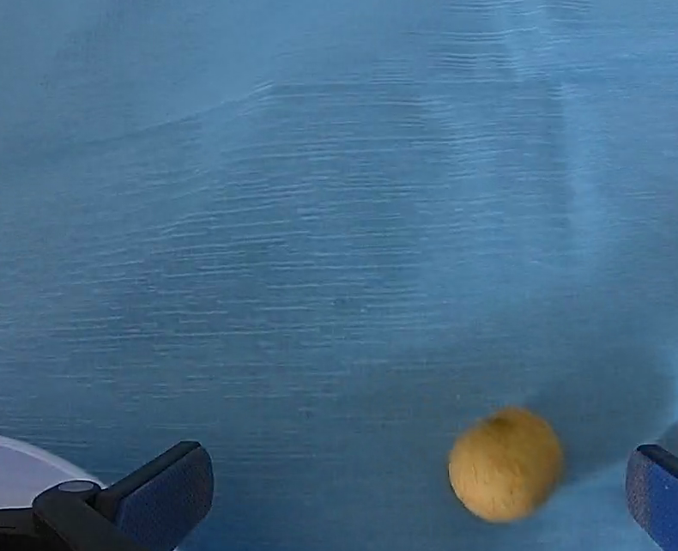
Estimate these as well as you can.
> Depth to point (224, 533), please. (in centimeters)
16
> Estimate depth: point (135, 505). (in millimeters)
103
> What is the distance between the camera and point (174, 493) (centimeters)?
12
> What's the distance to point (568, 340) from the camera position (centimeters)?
15
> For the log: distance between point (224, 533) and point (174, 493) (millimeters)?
47
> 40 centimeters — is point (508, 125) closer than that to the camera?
Yep.
